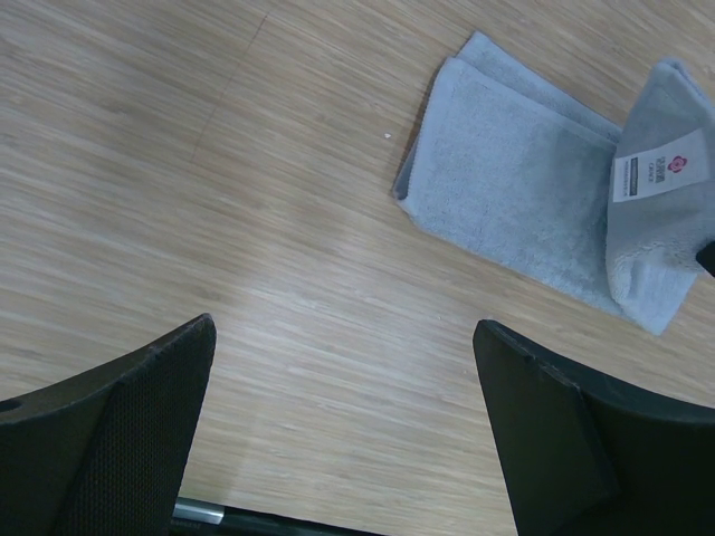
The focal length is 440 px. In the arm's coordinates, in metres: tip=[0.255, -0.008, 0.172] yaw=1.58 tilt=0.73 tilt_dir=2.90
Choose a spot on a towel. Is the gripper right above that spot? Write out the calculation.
Towel: at (661, 200)
Where the gripper would land: (299, 257)
Offset right in the image ≈ 0.219 m
Offset up in the image ≈ 0.040 m
Image right, in the arm's axes = (cos(yaw), sin(yaw)) = (cos(1.58), sin(1.58)) = (-0.009, 1.000)
Image up, in the arm's axes = (-sin(yaw), cos(yaw)) = (-1.000, -0.009)
Move = offset right × image right + offset up × image up = 0.219 × (-0.009, 1.000) + 0.040 × (-1.000, -0.009) = (-0.042, 0.219) m
New position = tip + move = (0.255, -0.008) + (-0.042, 0.219) = (0.213, 0.211) m
Length of the move = √((-0.042)² + 0.219²) = 0.223 m
Lined up (within 0.02 m)? 0.223 ≥ 0.02, so no
